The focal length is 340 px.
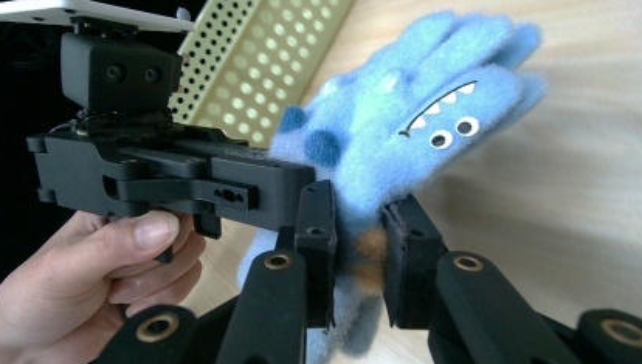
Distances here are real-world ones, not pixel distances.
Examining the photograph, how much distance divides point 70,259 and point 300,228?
122 millimetres

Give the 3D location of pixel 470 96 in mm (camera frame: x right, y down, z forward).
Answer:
(37, -21, 84)

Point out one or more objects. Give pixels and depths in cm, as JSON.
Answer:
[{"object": "cuff", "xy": [362, 253], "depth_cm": 8.9}]

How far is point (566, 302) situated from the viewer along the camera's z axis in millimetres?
120

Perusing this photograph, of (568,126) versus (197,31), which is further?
(197,31)

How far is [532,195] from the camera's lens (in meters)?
0.143

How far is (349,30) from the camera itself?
12.42 inches

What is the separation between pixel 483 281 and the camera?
0.060m

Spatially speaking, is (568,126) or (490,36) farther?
(568,126)

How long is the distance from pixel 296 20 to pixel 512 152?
0.732 ft

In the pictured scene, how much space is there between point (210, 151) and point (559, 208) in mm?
152

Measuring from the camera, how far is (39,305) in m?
0.144

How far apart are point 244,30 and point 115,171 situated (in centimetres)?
18.9

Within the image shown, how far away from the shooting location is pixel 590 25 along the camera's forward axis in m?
0.156

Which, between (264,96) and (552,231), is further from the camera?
(264,96)

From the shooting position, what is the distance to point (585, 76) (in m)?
0.148

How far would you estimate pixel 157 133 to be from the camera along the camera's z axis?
172 millimetres

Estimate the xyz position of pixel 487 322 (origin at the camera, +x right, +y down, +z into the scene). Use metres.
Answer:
(0.025, 0.021, 0.050)
